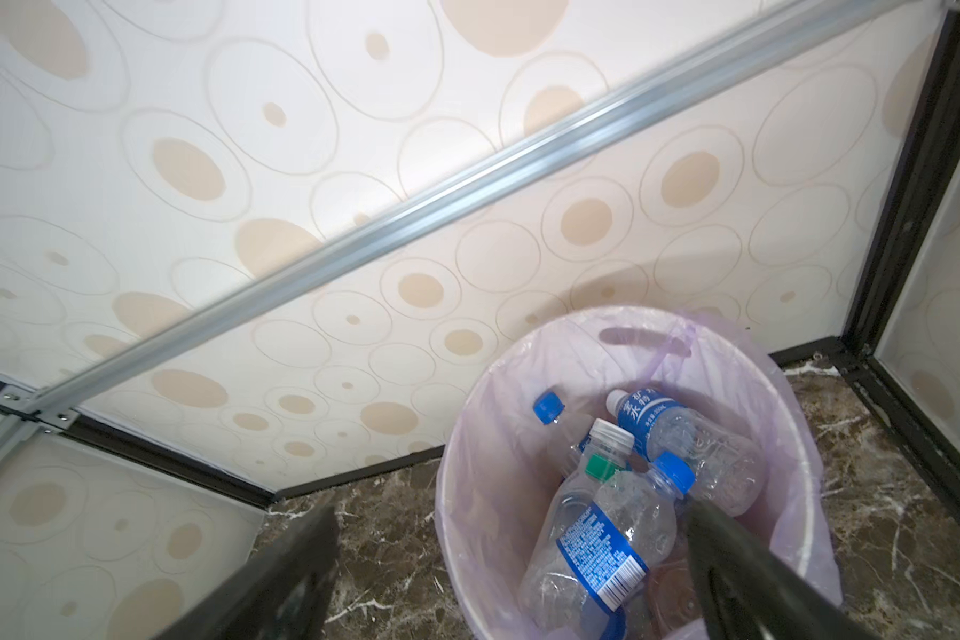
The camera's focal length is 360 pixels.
Should the robot shift its gripper right or left to close the space between the gripper and the white cap @ column 606, row 432?
[A] right
[B] left
A
In this photo, is the bin @ column 603, row 348 on the left or the right side of the gripper?
[A] left
[B] right
B
Does 0.084 m of forward motion overshoot the white cap @ column 606, row 432, in terms of where the gripper's fingertips end up?
[A] Yes
[B] No
B
